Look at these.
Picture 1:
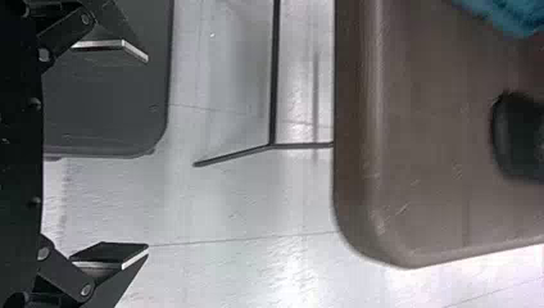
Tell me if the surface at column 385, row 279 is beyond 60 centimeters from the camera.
Yes
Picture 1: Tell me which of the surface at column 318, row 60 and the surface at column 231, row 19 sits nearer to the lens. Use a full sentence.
Of the surface at column 318, row 60 and the surface at column 231, row 19, nearest the camera position is the surface at column 231, row 19.
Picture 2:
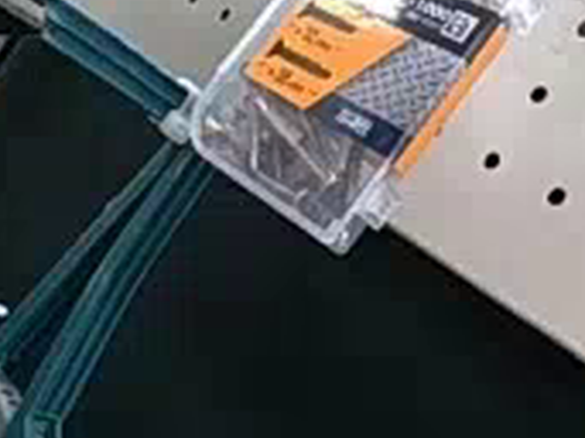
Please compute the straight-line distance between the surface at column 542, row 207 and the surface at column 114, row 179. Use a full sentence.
The 3D distance between the surface at column 542, row 207 and the surface at column 114, row 179 comes to 25.5 centimeters.
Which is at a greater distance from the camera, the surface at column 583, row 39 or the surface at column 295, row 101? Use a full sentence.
Of the surface at column 583, row 39 and the surface at column 295, row 101, the one farther from the camera is the surface at column 583, row 39.
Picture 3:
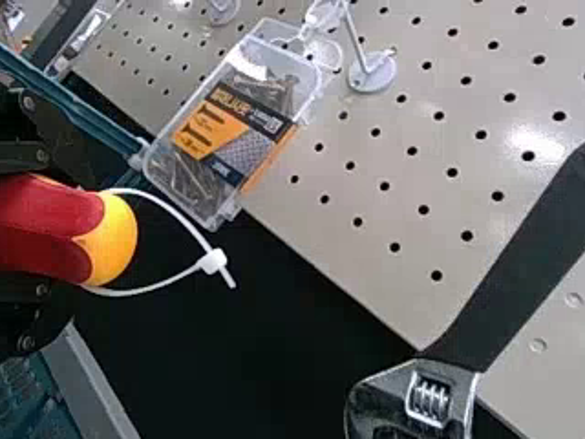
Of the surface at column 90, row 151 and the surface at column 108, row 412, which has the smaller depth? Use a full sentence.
Between the surface at column 90, row 151 and the surface at column 108, row 412, the one that comes first in depth is the surface at column 108, row 412.
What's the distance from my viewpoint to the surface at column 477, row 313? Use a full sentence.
The range from the camera to the surface at column 477, row 313 is 14.5 centimeters.
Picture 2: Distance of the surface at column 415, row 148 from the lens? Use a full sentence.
In camera coordinates, the surface at column 415, row 148 has a depth of 17.5 centimeters.
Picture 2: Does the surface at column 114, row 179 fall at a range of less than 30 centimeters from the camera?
No
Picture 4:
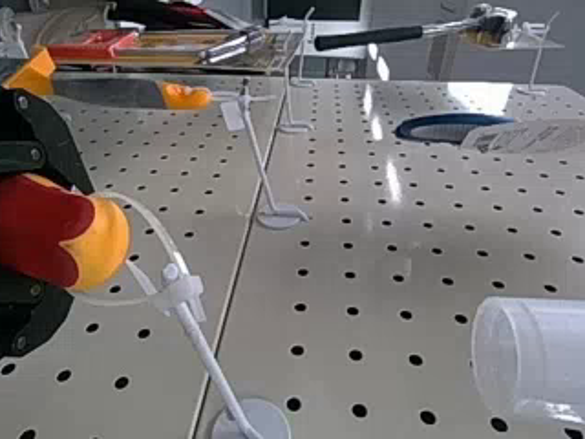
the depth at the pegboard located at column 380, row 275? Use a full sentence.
The distance between the camera and the pegboard located at column 380, row 275 comes out to 24.8 centimeters.
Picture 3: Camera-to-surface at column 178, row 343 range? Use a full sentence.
From where the picture was taken, the surface at column 178, row 343 is about 30.9 centimeters away.
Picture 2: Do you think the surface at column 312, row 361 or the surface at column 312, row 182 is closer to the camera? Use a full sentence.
Of the surface at column 312, row 361 and the surface at column 312, row 182, the camera is closer to the surface at column 312, row 182.
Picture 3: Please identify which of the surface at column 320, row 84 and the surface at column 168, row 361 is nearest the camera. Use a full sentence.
Between the surface at column 320, row 84 and the surface at column 168, row 361, the one more in the foreground is the surface at column 320, row 84.
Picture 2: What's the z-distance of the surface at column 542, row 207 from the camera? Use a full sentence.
The distance from the camera to the surface at column 542, row 207 is 24.5 centimeters.
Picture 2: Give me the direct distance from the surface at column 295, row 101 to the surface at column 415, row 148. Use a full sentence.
The straight-line distance between the surface at column 295, row 101 and the surface at column 415, row 148 is 3.4 centimeters.
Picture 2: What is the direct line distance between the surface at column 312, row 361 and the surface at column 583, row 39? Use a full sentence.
Measured point to point, the surface at column 312, row 361 and the surface at column 583, row 39 are 16.0 centimeters apart.
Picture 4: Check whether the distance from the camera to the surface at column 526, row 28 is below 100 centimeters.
Yes
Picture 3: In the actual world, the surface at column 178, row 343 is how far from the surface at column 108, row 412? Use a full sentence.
In the real scene, the surface at column 178, row 343 and the surface at column 108, row 412 are separated by 12.3 centimeters, point to point.
